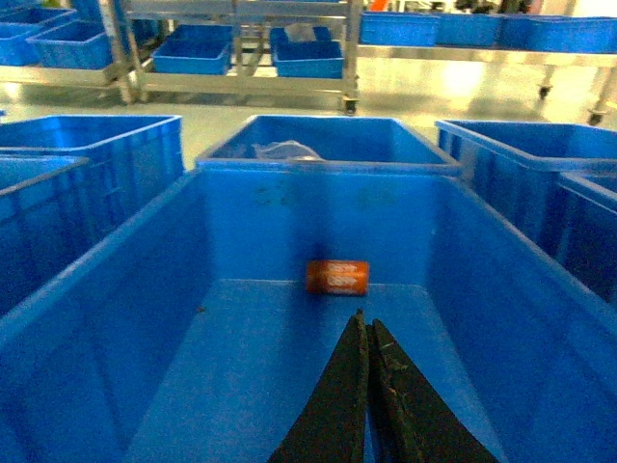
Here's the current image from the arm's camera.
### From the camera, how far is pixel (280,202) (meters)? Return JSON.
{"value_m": 0.486}

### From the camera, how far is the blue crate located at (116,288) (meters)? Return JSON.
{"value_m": 0.279}

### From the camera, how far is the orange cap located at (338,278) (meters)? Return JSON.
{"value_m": 0.480}

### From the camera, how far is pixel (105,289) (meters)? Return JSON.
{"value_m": 0.264}

